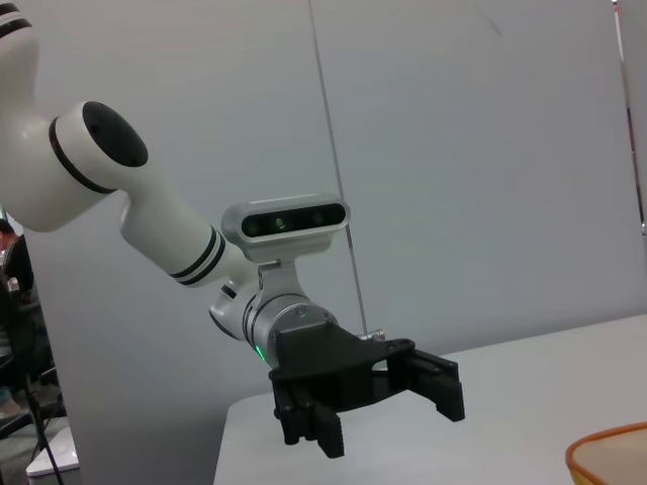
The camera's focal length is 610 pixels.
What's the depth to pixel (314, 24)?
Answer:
77.7 centimeters
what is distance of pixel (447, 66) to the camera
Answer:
79.9 centimeters
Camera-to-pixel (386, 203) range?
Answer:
81.1 centimeters
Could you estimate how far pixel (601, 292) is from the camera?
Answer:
84.5 centimeters
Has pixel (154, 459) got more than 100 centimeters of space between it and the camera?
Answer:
no
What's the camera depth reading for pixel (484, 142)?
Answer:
81.3 centimeters
